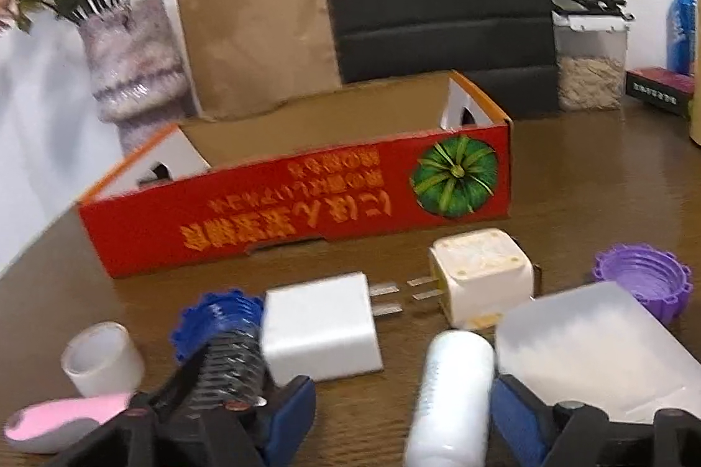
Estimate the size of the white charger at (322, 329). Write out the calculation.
Real span ~ 5.1 cm
Edges: (261, 340), (374, 320)
Span in the image = sqrt((374 - 261)**2 + (340 - 320)**2) = 115 px
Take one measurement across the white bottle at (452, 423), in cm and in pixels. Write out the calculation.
Real span ~ 2.4 cm
Edges: (414, 418), (488, 429)
Span in the image = sqrt((488 - 414)**2 + (429 - 418)**2) = 75 px
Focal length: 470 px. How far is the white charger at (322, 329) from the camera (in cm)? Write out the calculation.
Distance from the camera = focal length * real span / span in the image = 470 * 5.1 / 115 = 20.8 cm
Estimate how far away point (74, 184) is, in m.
0.65
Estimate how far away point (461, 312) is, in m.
0.22
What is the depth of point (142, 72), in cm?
46.7
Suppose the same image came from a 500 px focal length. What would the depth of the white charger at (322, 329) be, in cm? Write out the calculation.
Distance from the camera = focal length * real span / span in the image = 500 * 5.1 / 115 = 22.2 cm
